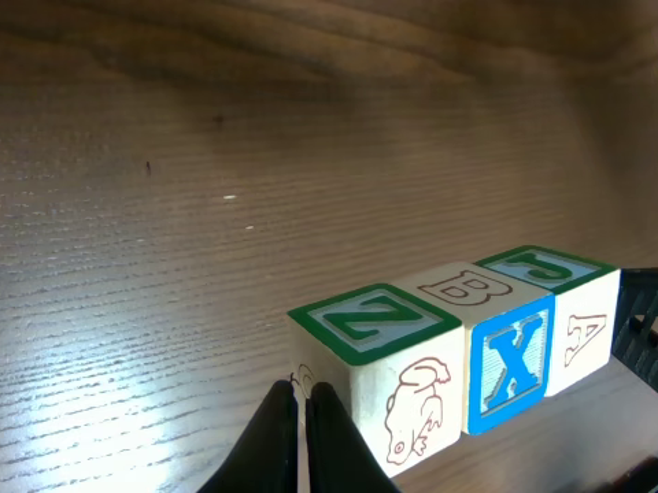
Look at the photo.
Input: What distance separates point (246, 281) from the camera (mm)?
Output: 216
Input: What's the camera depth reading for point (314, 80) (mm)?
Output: 217
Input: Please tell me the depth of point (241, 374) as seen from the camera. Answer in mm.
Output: 223
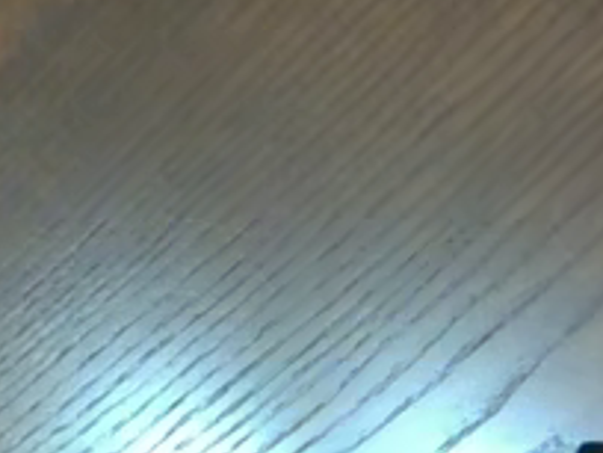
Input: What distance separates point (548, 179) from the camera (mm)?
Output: 277
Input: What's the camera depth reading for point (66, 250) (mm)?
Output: 264
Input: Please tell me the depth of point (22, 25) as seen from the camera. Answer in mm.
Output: 245
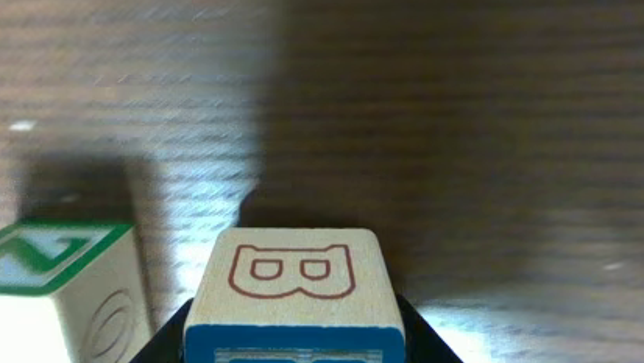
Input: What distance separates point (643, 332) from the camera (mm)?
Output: 96
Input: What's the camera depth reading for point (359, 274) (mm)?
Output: 86
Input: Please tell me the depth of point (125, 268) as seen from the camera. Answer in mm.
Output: 101
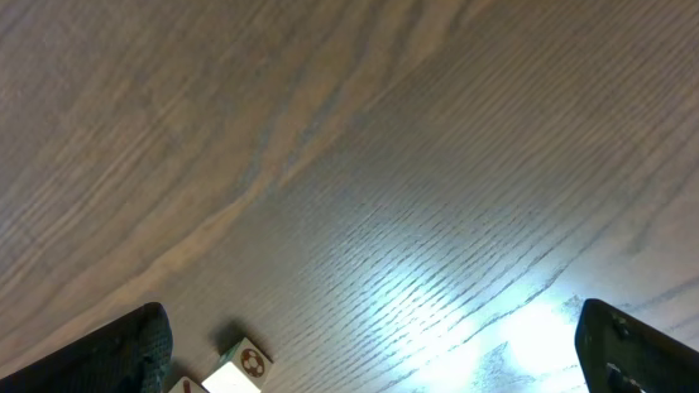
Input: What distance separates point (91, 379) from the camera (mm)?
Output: 73
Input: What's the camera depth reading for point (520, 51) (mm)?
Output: 233
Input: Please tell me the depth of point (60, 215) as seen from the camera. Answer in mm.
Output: 303
